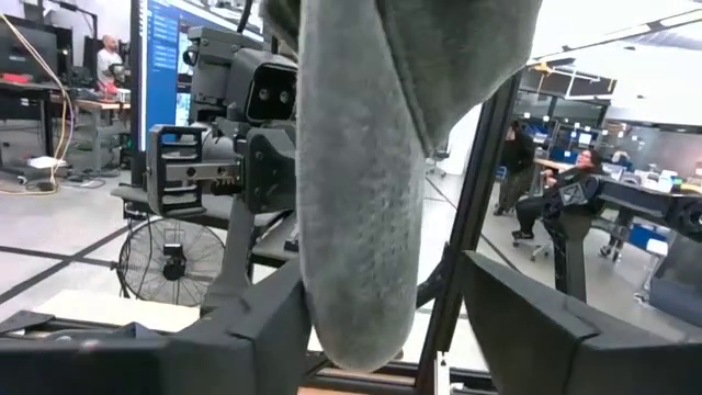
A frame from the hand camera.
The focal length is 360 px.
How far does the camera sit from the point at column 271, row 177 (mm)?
about 236 millimetres
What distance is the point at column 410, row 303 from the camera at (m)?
about 0.089 metres
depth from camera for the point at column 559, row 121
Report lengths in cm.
about 454.3 centimetres
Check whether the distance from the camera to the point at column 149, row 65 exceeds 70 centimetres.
yes
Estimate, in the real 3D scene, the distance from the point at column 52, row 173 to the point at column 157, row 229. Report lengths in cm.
about 266.3 centimetres
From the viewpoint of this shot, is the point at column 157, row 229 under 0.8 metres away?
no
